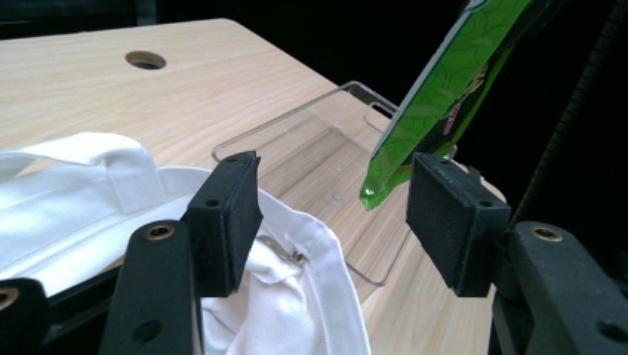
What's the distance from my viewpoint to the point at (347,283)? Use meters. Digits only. 0.173
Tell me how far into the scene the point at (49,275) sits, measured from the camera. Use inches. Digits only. 6.4
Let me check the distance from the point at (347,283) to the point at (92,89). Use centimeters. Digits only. 35.4
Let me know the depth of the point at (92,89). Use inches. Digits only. 13.9
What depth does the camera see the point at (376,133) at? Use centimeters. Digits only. 50.1
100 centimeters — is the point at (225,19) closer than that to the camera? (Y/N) Y
